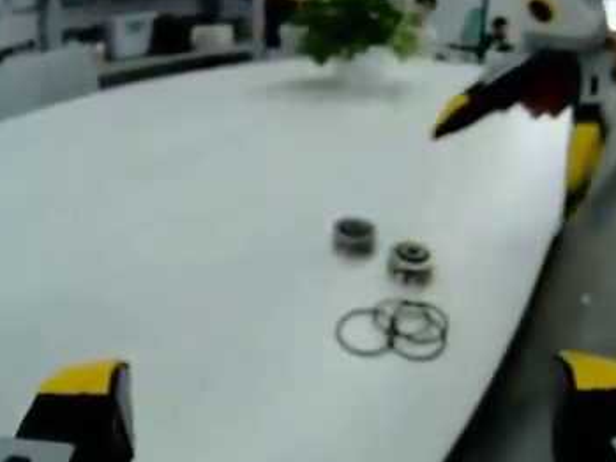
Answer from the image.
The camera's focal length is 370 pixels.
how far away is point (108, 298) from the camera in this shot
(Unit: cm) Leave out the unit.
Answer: 28.5
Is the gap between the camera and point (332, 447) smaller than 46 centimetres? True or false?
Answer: true
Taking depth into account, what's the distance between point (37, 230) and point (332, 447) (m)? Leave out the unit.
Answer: 0.387
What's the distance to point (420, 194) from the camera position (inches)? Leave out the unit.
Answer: 17.8
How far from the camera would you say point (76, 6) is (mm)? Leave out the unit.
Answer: 1849
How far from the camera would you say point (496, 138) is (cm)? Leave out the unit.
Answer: 66.7
